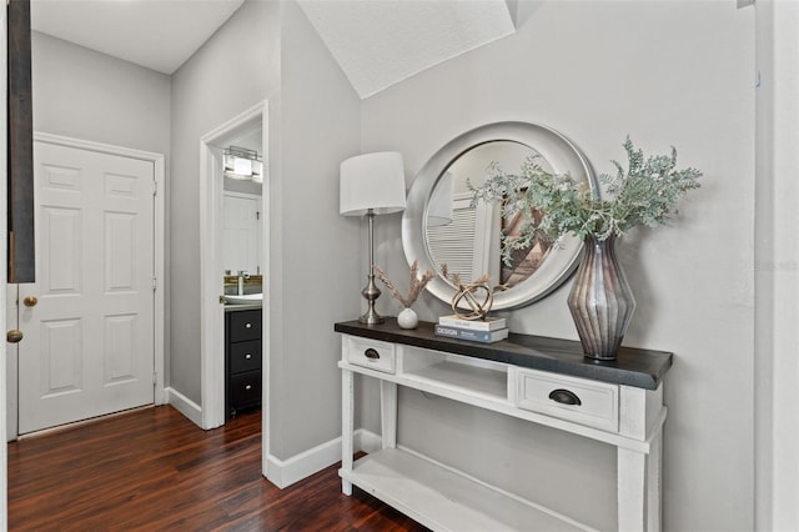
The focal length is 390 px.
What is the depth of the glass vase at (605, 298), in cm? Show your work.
Opposite edges: (584, 240), (619, 349)
True size ~ 36.0 cm
Apparent size = sqrt((619 - 584)**2 + (349 - 240)**2) = 114 px
Distance = focal length * true size / apparent size = 390 * 36.0 / 114 = 123.2 cm
